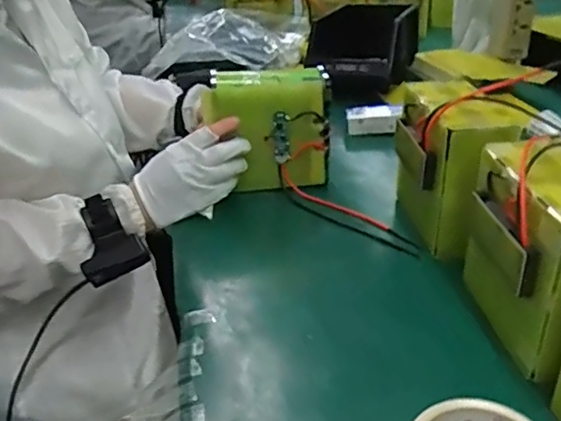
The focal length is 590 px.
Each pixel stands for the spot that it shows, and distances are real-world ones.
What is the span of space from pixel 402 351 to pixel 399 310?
0.208ft

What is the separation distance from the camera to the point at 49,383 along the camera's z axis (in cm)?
72.5

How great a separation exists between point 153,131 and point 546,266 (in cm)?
60.0

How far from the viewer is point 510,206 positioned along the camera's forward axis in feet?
1.490

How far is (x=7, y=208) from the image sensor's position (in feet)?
2.064

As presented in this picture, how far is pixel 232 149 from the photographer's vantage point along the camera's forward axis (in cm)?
67.6

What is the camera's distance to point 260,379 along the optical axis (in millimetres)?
475

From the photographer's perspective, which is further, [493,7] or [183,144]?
[493,7]

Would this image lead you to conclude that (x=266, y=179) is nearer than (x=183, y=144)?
No

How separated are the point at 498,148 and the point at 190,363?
1.039 ft

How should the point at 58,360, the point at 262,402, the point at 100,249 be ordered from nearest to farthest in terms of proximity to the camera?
the point at 262,402 < the point at 100,249 < the point at 58,360

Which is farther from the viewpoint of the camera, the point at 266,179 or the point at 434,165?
the point at 266,179

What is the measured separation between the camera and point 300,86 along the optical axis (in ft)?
2.297

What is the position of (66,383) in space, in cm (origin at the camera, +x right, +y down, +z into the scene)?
(-26.0, 21.0, 73.0)

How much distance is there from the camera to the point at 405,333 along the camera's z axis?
20.07 inches

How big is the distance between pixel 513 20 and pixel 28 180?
820 millimetres

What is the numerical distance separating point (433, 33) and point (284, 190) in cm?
86.7

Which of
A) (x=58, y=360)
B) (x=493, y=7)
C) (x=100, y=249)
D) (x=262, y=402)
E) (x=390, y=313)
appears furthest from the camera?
(x=493, y=7)

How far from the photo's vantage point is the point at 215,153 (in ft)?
2.202

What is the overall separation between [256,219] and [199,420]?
0.312m

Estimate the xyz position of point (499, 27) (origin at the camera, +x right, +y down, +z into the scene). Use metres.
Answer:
(0.394, -0.328, 1.045)

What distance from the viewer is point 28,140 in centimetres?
66.0

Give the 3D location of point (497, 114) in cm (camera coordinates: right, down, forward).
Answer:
(22.0, -9.7, 59.1)
